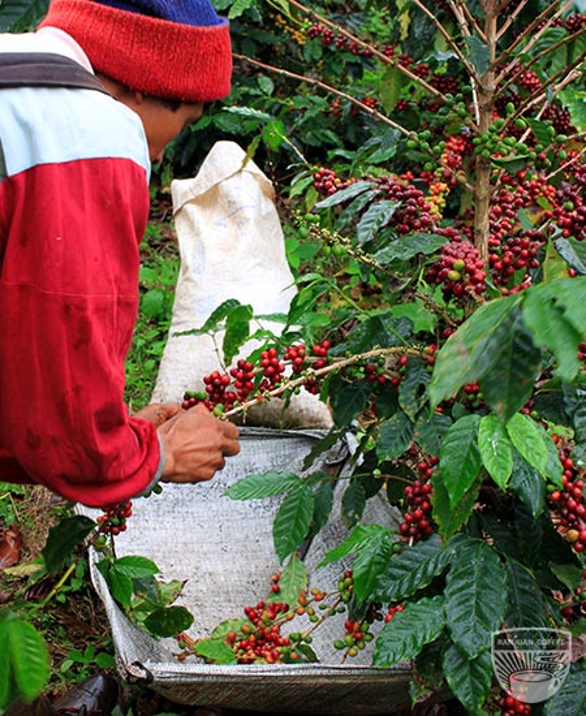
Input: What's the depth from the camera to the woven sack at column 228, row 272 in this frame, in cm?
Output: Roughly 308.2 cm.
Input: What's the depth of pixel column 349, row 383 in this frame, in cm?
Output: Roughly 216.9 cm.
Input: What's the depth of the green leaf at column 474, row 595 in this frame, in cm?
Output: Roughly 187.4 cm.
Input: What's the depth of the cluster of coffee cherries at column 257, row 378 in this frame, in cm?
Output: Roughly 205.6 cm.
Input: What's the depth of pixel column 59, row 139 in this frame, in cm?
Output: Roughly 164.3 cm.
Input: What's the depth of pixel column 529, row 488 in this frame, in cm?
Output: Roughly 188.4 cm.
